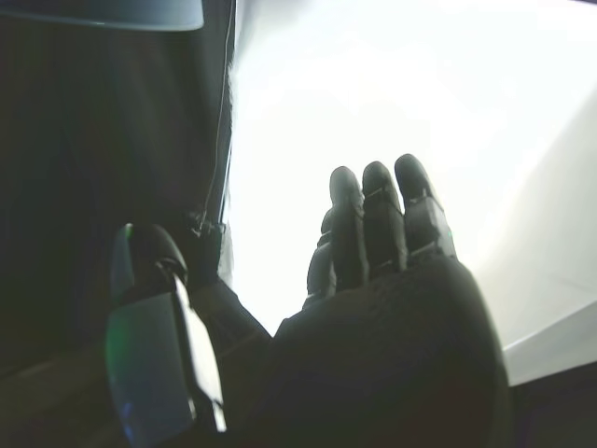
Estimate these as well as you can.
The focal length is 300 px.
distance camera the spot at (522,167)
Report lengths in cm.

about 26.4 cm

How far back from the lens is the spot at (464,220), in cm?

about 31.7 cm

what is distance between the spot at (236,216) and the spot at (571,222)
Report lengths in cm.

about 57.2 cm

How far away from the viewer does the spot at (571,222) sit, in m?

about 0.252 m

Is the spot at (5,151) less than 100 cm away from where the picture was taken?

yes

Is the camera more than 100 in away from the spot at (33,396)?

no

